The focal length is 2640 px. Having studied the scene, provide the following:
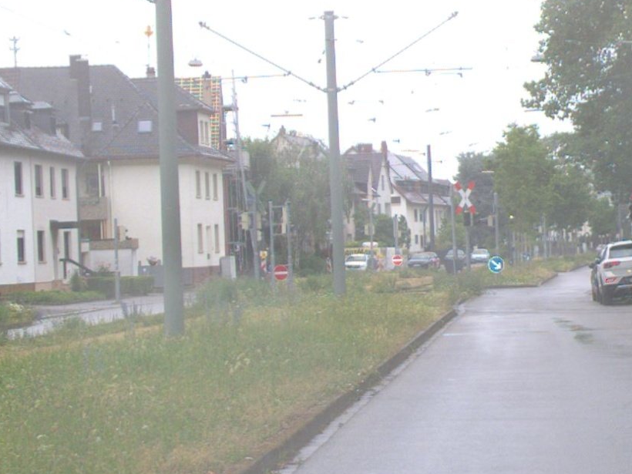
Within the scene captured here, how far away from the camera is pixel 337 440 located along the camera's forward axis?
2133 centimetres

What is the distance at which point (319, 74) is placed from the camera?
62577 mm

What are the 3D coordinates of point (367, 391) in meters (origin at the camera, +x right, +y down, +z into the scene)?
(0.50, 1.51, 25.90)

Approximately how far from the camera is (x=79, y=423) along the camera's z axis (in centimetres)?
1781

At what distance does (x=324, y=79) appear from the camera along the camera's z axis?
205ft

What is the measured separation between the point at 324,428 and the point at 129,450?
4501mm

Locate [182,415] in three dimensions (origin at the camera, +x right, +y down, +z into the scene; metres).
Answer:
(-1.02, 1.35, 20.15)

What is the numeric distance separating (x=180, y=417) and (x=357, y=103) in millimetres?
42716

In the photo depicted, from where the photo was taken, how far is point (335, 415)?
73.7 feet

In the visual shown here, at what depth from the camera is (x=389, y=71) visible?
206 feet

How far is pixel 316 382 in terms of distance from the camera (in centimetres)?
2506

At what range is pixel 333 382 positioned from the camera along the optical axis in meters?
25.2

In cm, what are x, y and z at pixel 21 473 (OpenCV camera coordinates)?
(-159, 127, 1430)

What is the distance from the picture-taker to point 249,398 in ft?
68.8
